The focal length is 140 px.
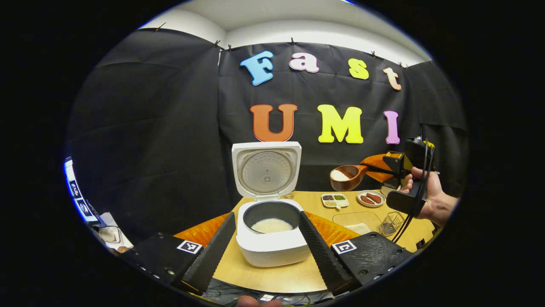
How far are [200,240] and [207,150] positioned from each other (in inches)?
31.56

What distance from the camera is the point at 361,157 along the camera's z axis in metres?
0.79

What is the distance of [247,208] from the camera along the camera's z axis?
415 mm

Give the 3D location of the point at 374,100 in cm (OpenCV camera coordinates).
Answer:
(72.9, -43.9, 67.8)

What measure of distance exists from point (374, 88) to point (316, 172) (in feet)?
2.76

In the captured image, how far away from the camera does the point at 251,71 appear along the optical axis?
30.85 inches

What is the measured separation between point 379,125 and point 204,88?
47.76 inches

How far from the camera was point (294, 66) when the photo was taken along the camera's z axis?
2.409ft

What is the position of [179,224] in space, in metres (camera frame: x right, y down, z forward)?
(-0.578, 0.495, 0.593)

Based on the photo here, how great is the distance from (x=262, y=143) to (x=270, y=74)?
685mm

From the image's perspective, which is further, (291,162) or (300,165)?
(300,165)

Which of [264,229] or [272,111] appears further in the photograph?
[272,111]

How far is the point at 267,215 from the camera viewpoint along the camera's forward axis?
47.2 centimetres

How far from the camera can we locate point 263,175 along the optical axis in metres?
0.46

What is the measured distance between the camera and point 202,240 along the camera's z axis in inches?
3.00

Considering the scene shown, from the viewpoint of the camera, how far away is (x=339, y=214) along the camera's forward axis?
0.52m

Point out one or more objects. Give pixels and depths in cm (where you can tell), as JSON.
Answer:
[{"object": "open white rice cooker", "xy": [270, 233]}, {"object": "rice-filled brown wooden spoon", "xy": [345, 176], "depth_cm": 19.5}]

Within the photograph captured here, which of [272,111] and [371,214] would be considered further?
[272,111]
